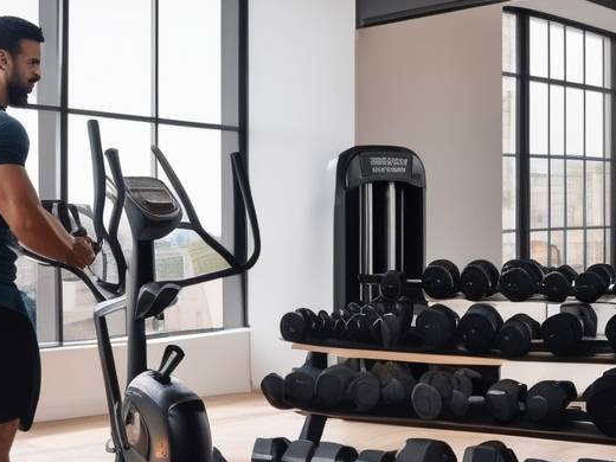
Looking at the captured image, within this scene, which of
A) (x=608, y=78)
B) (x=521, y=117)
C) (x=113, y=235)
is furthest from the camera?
(x=521, y=117)

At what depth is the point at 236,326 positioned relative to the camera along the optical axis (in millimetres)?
6927

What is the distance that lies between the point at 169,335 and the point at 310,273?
0.99 metres

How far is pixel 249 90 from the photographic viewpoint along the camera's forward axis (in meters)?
6.95

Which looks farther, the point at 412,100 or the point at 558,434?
the point at 412,100

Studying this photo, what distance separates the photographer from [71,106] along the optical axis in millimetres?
6026

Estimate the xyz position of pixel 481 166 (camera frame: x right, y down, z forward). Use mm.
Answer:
(1121, -416, 6680)

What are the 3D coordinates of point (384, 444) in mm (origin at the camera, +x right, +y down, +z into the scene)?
(371, 1040, 4957)

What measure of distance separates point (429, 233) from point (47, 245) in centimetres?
424

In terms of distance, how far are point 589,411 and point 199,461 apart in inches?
51.2

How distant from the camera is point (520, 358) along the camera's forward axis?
10.0ft

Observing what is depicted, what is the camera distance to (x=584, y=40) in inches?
231

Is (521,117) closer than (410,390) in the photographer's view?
No

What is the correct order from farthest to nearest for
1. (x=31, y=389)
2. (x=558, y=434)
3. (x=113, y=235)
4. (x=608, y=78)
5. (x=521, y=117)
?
(x=521, y=117), (x=608, y=78), (x=113, y=235), (x=558, y=434), (x=31, y=389)

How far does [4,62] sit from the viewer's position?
249 cm

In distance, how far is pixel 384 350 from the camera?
3363 millimetres

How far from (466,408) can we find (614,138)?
3.24 m

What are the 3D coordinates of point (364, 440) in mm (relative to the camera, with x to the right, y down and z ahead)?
(280, 1045, 5090)

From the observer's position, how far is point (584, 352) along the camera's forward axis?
2972 mm

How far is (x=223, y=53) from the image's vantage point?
6988mm

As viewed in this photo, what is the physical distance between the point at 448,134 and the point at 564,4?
4.36 ft

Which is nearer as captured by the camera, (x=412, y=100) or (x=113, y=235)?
(x=113, y=235)

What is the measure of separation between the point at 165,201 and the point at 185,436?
0.86 m
